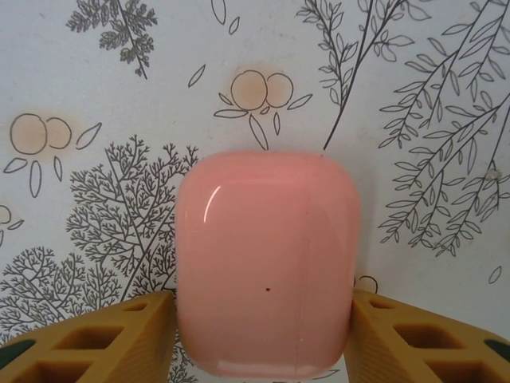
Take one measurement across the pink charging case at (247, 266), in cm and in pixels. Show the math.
Actual size ≈ 4.2 cm
Opposite edges: (178, 266), (354, 266)
Size in pixels = 354 - 178 = 176 px
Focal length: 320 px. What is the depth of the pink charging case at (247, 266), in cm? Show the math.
Distance = focal length * actual size / size in pixels = 320 * 4.2 / 176 = 7.6 cm
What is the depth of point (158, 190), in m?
0.087
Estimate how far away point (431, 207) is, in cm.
9.1
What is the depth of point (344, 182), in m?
0.073
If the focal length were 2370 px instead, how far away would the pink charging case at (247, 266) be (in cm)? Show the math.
Distance = focal length * actual size / size in pixels = 2370 * 4.2 / 176 = 56.6 cm
